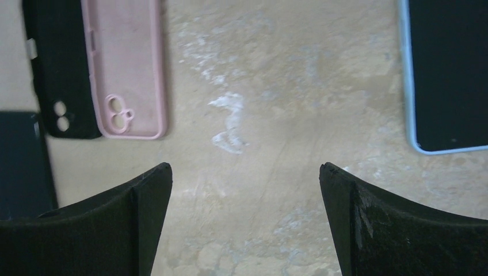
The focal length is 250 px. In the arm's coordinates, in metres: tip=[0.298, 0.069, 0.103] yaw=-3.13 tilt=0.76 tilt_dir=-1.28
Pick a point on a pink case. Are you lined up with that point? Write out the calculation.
Pink case: at (121, 21)
Going straight down, the gripper lands at: (271, 141)
Gap right in the picture ≈ -0.150 m
Gap up in the picture ≈ 0.116 m
Picture right, in the arm's axes = (cos(yaw), sin(yaw)) = (cos(-3.13), sin(-3.13)) = (-1.000, -0.012)
Picture up, in the arm's axes = (-sin(yaw), cos(yaw)) = (0.012, -1.000)
Move = gap right × picture right + gap up × picture up = -0.150 × (-1.000, -0.012) + 0.116 × (0.012, -1.000) = (0.151, -0.114) m
Target = tip + move = (0.298, 0.069) + (0.151, -0.114) = (0.449, -0.045) m
Length of the move = √(0.151² + (-0.114)²) = 0.189 m
Lined up (within 0.02 m)? 0.189 ≥ 0.02, so no
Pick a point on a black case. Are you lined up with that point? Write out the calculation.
Black case: at (53, 16)
Going straight down, the gripper lands at: (271, 141)
Gap right in the picture ≈ -0.225 m
Gap up in the picture ≈ 0.124 m
Picture right, in the arm's axes = (cos(yaw), sin(yaw)) = (cos(-3.13), sin(-3.13)) = (-1.000, -0.012)
Picture up, in the arm's axes = (-sin(yaw), cos(yaw)) = (0.012, -1.000)
Move = gap right × picture right + gap up × picture up = -0.225 × (-1.000, -0.012) + 0.124 × (0.012, -1.000) = (0.226, -0.121) m
Target = tip + move = (0.298, 0.069) + (0.226, -0.121) = (0.524, -0.052) m
Length of the move = √(0.226² + (-0.121)²) = 0.256 m
Lined up (within 0.02 m)? 0.256 ≥ 0.02, so no
